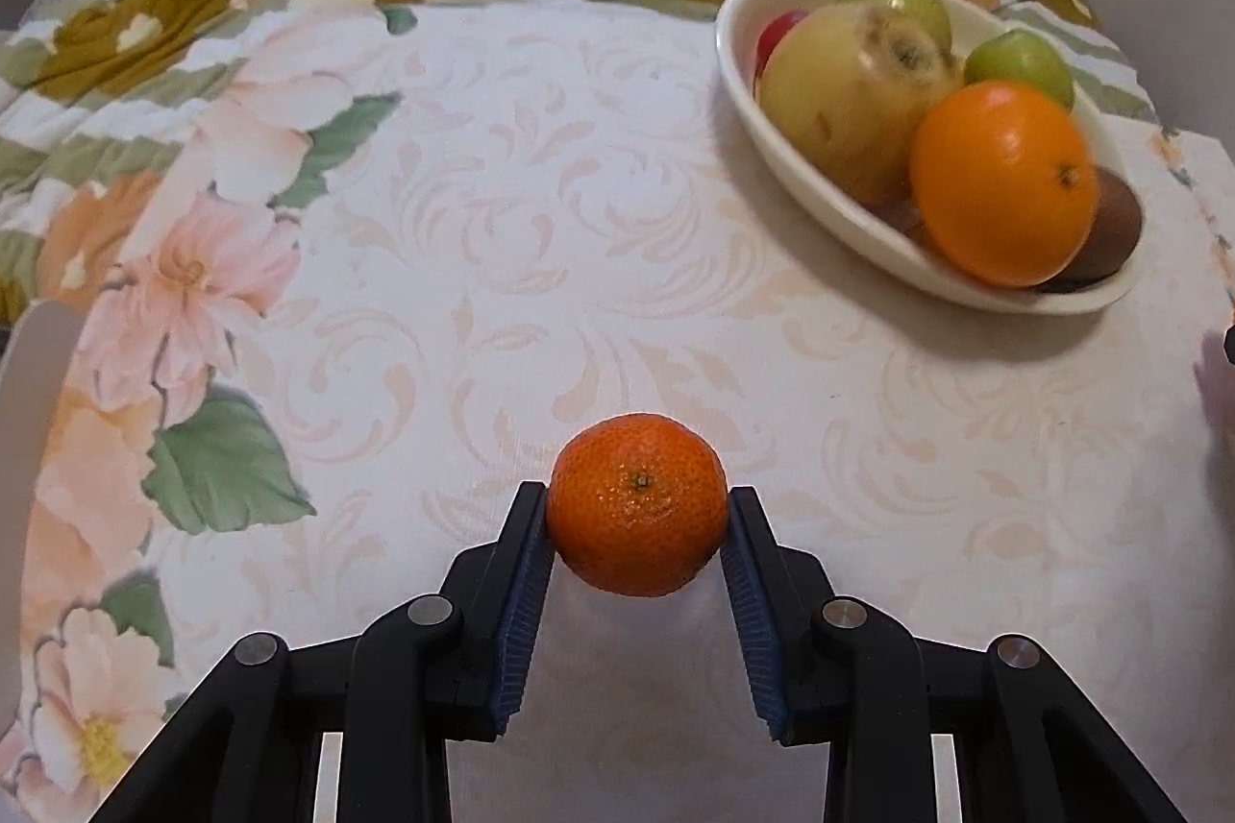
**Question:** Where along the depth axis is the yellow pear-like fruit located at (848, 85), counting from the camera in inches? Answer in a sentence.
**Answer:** Seen from the camera, the yellow pear-like fruit located at (848, 85) lies at a depth of 6.1in.

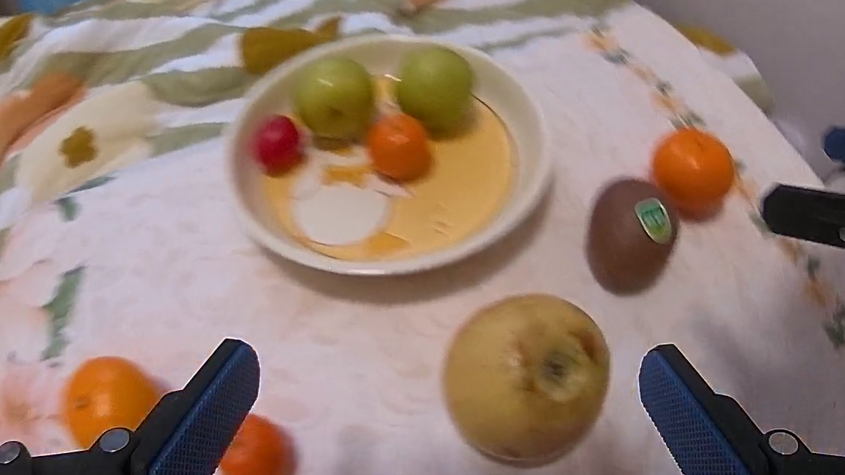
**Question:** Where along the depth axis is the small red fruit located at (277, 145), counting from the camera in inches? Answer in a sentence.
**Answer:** Seen from the camera, the small red fruit located at (277, 145) lies at a depth of 10.2in.

